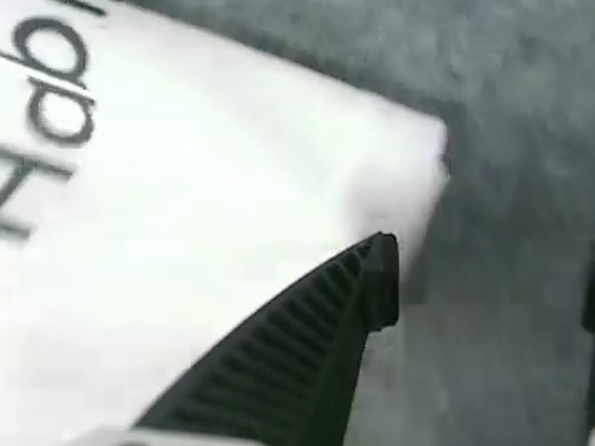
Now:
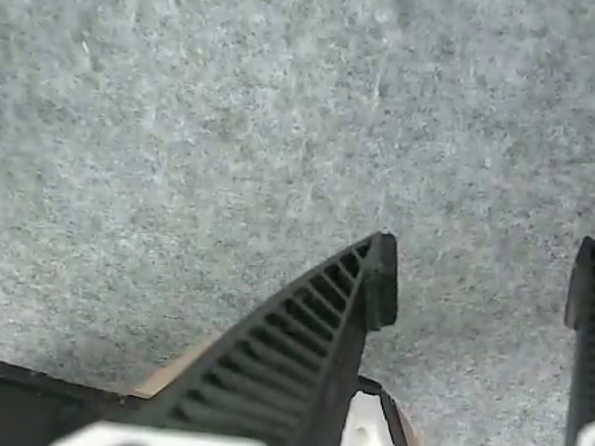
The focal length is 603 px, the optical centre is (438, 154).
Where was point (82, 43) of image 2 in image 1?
out of view
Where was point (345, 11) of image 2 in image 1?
out of view
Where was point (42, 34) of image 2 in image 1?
out of view
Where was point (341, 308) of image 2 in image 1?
on the gripper
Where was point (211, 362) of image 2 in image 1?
on the gripper
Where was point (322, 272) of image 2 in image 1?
on the gripper
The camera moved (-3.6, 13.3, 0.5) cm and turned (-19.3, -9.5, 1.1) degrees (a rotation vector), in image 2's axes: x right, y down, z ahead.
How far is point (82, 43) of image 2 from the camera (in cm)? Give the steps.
In image 1: out of view, so can't triangulate
Estimated depth ≈ 19.6 cm
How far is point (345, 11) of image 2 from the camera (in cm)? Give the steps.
In image 1: out of view, so can't triangulate
Estimated depth ≈ 19.0 cm
